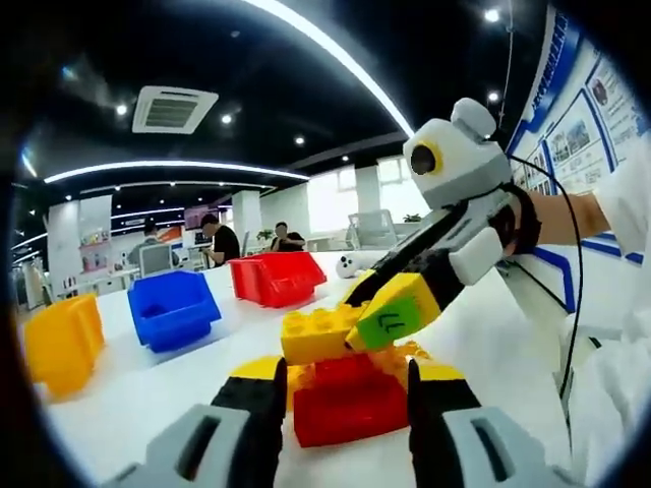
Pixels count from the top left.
Tell me the distance from the camera to pixel (400,208).
(a) 9476 mm
(b) 4553 mm
(c) 6568 mm
(d) 3156 mm
b
What is the true 3D distance from pixel (231,326) to pixel (400,208)?
(a) 7560 mm
(b) 4716 mm
b
Work out how far pixel (255,321) is from the camera's viewpoint.
(a) 874 mm
(b) 488 mm
(c) 273 mm
c
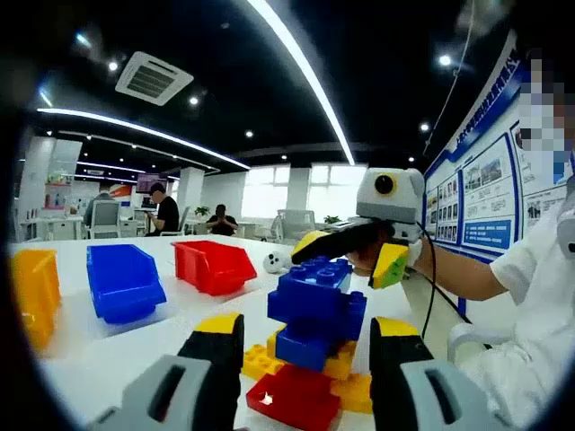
Tell me the distance from the camera to pixel (157,124).
(a) 4392 mm
(b) 2552 mm
b
What is the true 3D distance from pixel (207,236) to pixel (456,192)?
(a) 3198 mm
(b) 1499 mm
(c) 702 mm
(d) 6825 mm
a
Work out how far pixel (390,212) is from the camera's viewpoint.
(a) 99 mm
(b) 198 mm
b
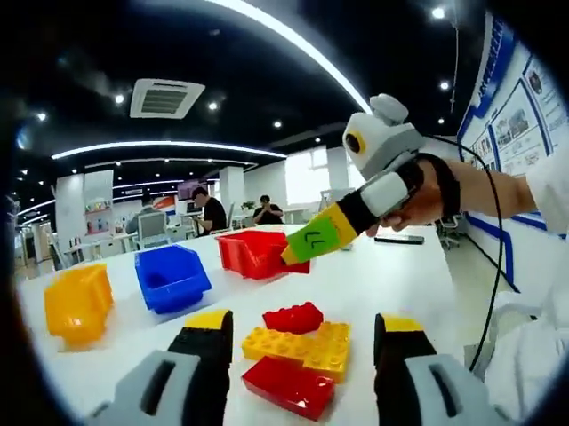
Tell me the distance from the camera to pixel (332,226).
(a) 113 mm
(b) 201 mm
(c) 36 mm
(d) 63 mm
a
What is the true 3D distance from pixel (164,138) to pixel (347,250)?
(a) 1457 mm
(b) 2973 mm
(c) 4247 mm
(d) 2081 mm
c
Work out how far pixel (193,115) is from the camera's viewpoint.
(a) 2538 mm
(b) 4633 mm
a
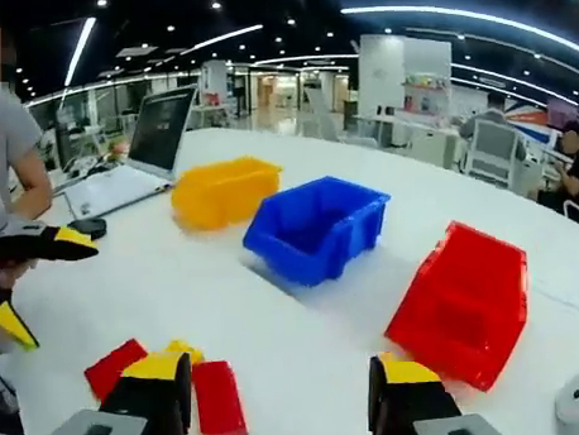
Tell me the distance from the camera to pixel (360,86).
(a) 2524 mm
(b) 4819 mm
(c) 1322 mm
(d) 693 mm
b
What is the true 3D distance from pixel (360,86) to pixel (392,306)?
(a) 3708 mm
(b) 5489 mm
b
Work out how far pixel (429,118) is from the camera's viewpoint.
(a) 6916 mm
(b) 15009 mm
(c) 3186 mm
c
